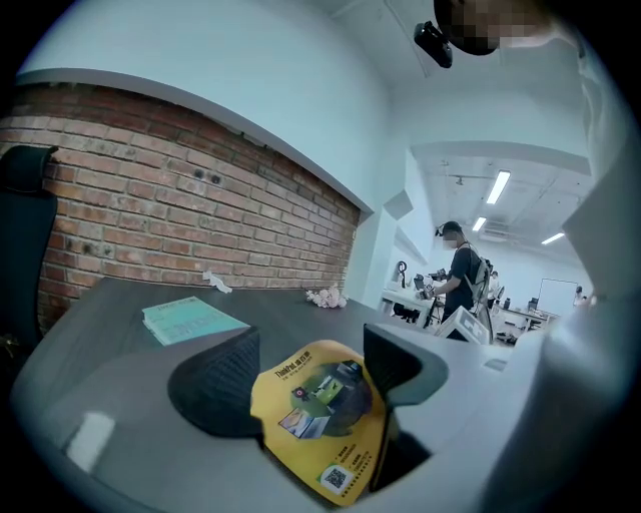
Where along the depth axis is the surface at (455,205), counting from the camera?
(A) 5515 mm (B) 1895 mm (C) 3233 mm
(C) 3233 mm
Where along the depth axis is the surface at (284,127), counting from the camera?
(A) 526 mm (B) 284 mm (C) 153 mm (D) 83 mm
(A) 526 mm
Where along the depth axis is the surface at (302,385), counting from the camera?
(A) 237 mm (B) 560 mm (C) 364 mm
(A) 237 mm
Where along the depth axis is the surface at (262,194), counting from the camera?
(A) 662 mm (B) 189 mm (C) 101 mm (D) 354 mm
(A) 662 mm
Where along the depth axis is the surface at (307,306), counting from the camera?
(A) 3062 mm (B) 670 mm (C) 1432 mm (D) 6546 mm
(B) 670 mm
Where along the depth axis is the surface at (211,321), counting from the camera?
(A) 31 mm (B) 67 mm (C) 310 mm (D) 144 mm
(C) 310 mm
